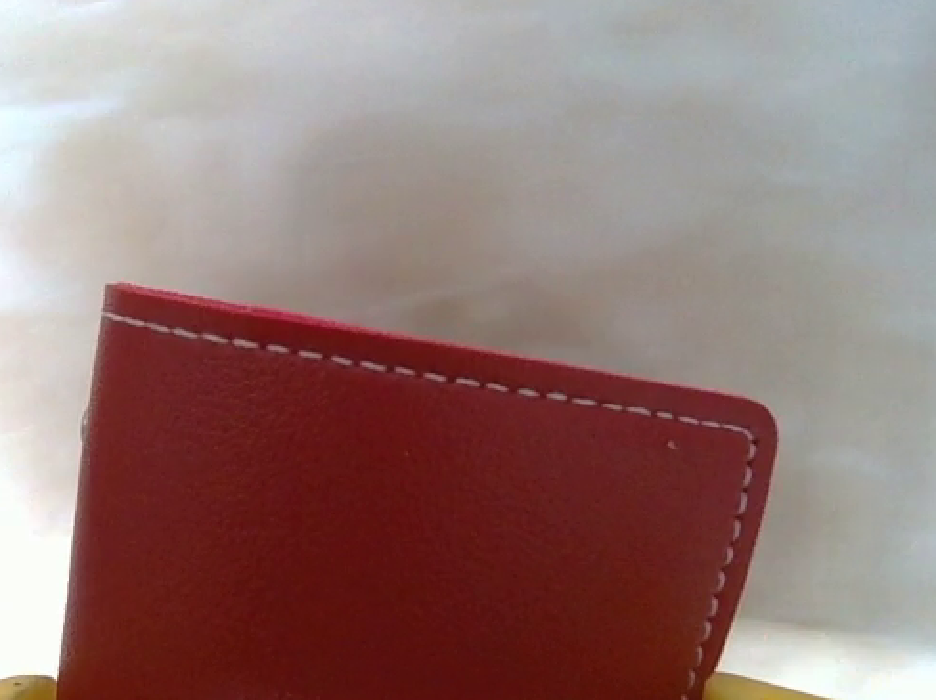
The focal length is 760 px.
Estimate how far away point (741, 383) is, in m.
0.100
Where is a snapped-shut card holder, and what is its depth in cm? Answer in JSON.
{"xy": [404, 534], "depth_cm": 8.2}
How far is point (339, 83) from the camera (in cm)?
9.7
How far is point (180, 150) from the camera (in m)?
0.102
